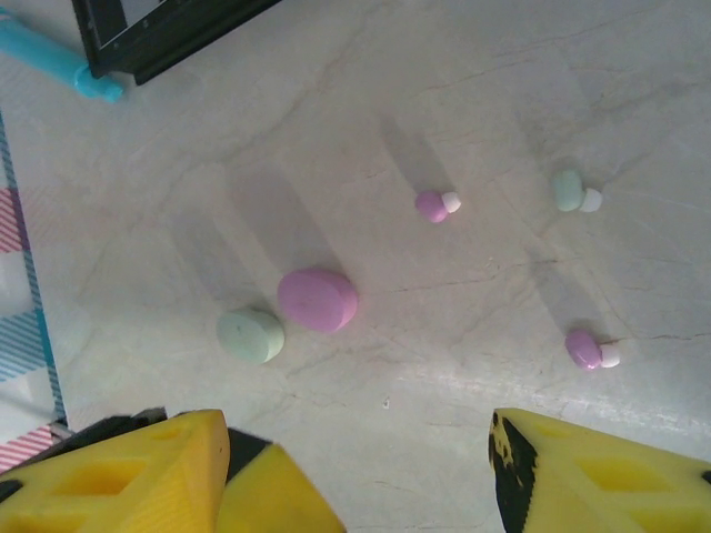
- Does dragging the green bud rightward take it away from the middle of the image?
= yes
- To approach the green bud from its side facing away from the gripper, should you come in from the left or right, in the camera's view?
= right
